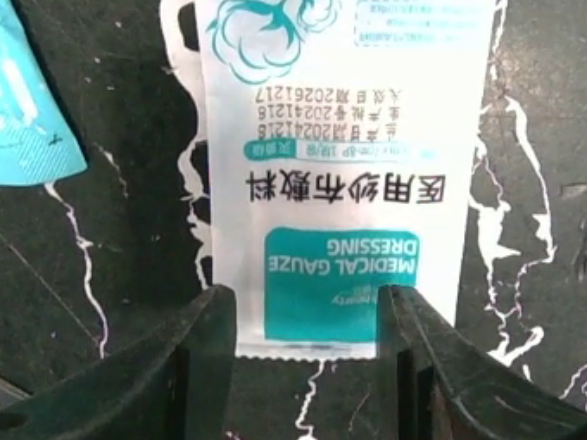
> In the left-right direction, how far is the gauze dressing packet seen at (x=344, y=145) from the fingers in m?
right 0.009 metres
> how far forward along the tool axis is the gauze dressing packet seen at (x=344, y=145) relative to the finger tips
In m, please.
0.023 metres
